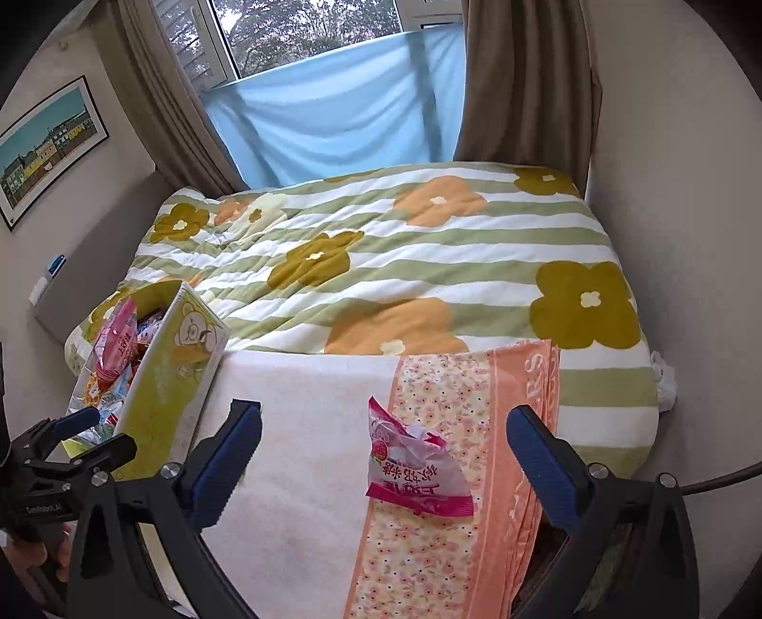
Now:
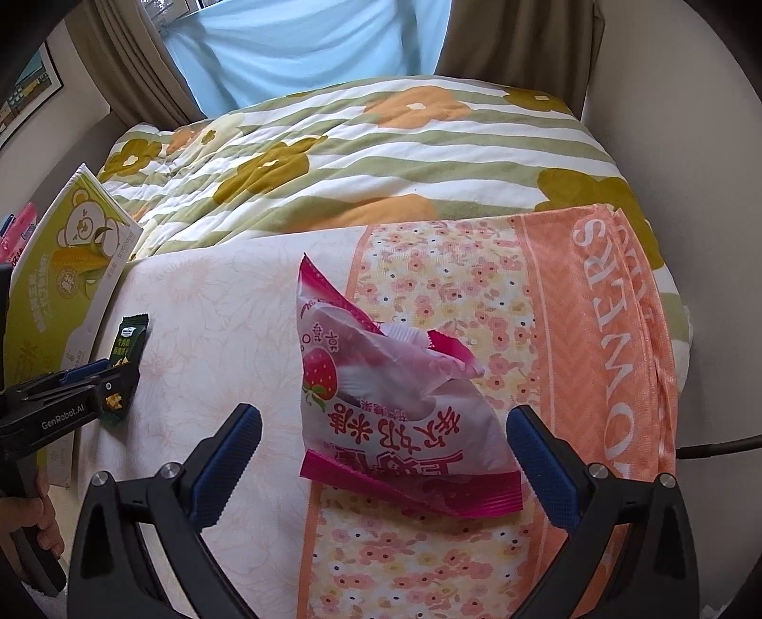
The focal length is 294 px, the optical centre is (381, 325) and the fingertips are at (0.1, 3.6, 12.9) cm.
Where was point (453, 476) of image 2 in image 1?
[437, 496]
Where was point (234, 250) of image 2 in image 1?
[316, 366]
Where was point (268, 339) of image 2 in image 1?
[349, 426]
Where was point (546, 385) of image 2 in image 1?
[491, 454]
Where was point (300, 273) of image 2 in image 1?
[369, 403]
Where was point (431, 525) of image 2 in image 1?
[427, 520]
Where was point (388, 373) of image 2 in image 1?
[409, 450]
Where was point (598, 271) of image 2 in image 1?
[532, 390]
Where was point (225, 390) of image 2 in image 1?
[321, 454]
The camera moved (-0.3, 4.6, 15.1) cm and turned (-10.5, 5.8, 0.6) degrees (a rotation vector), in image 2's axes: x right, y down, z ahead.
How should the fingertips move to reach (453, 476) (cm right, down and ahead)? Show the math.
Match in image 1: (437, 496)
Lens distortion: too large to triangulate
Depth: about 11.0 cm
Right of the camera: about 3.0 cm
Down from the camera: about 6.4 cm
Offset = (right, down, depth) - fingertips = (3.0, 6.4, 11.0) - (0.1, 3.6, 12.9) = (2.9, 2.8, -1.9) cm
Between the fingers? no
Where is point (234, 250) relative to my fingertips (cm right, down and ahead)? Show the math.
Match in image 1: (316, 366)
Lens distortion: too large to triangulate
Depth: about 20.8 cm
Right of the camera: about -11.8 cm
Down from the camera: about -6.0 cm
Offset = (right, down, depth) - fingertips = (-11.8, -6.0, 20.8) - (0.1, 3.6, 12.9) = (-11.9, -9.6, 7.9) cm
Between the fingers? no
